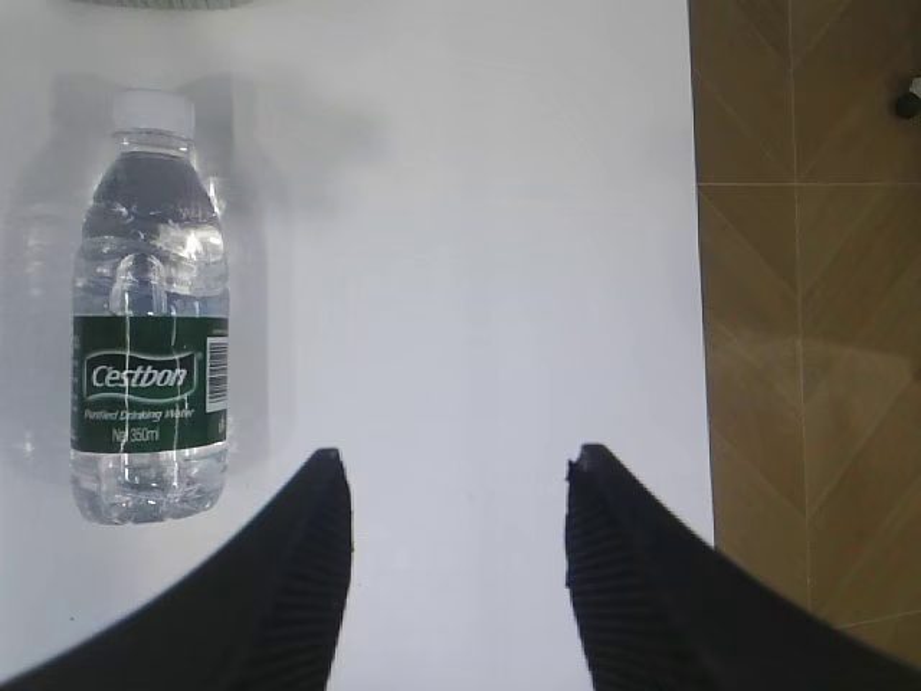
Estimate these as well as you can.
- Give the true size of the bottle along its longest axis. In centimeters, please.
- Approx. 17.7 cm.
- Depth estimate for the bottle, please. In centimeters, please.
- Approx. 28.3 cm.
